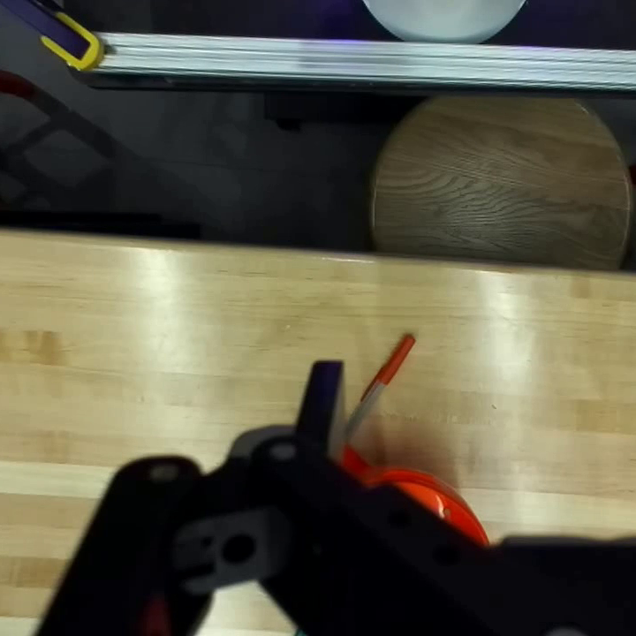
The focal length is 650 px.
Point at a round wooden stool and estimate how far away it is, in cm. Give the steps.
Pixel: (500, 177)
Edges: (377, 168), (629, 188)
Span in the image = sqrt((629 - 377)^2 + (188 - 168)^2) = 253 px
Physical span ≈ 31.5 cm
Depth = focal length * physical span / span in the image = 650 * 31.5 / 253 = 80.9 cm
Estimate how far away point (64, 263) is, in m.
0.50
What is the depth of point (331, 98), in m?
1.37
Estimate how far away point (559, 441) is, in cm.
52.4
